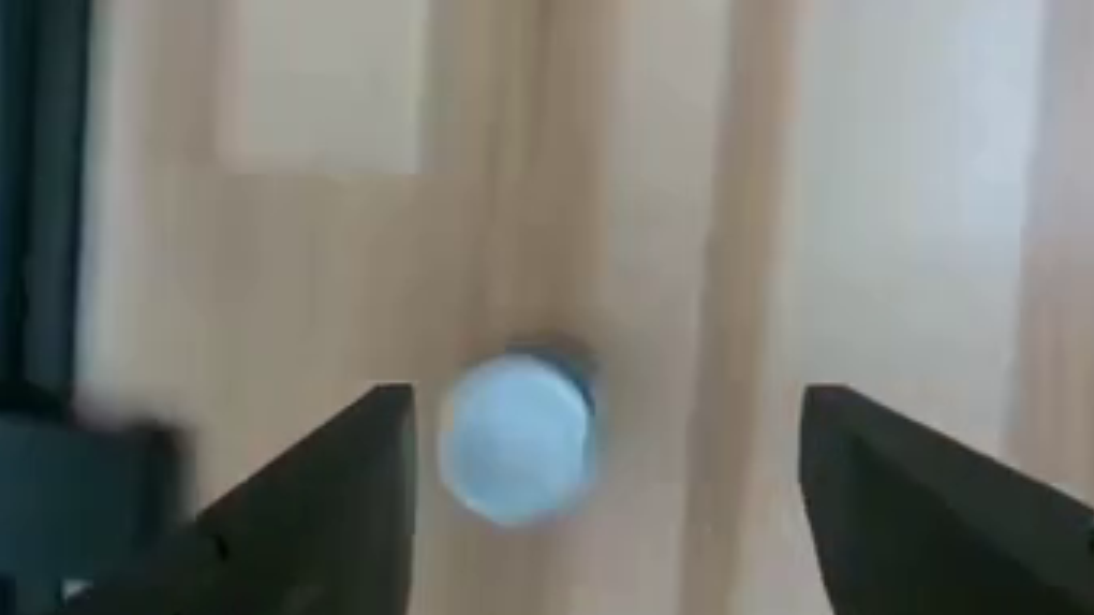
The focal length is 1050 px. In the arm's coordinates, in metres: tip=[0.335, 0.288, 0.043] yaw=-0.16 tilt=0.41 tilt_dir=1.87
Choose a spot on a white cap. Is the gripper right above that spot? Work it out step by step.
White cap: at (513, 436)
Spot straight below the gripper: (640, 373)
Error right in the picture: about -0.011 m
Error up in the picture: about -0.003 m
Picture right, in the arm's axes = (cos(yaw), sin(yaw)) = (cos(-0.16), sin(-0.16)) = (0.987, -0.159)
Picture up, in the arm's axes = (-sin(yaw), cos(yaw)) = (0.159, 0.987)
Move = error right * picture right + error up * picture up = -0.011 * (0.987, -0.159) + (-0.003) * (0.159, 0.987) = (-0.011, -0.001) m
New position = tip + move = (0.335, 0.288) + (-0.011, -0.001) = (0.324, 0.287) m
Length of the move = sqrt((-0.011)^2 + (-0.001)^2) = 0.011 m
Lined up (within 0.02 m)? 0.011 < 0.02, so yes
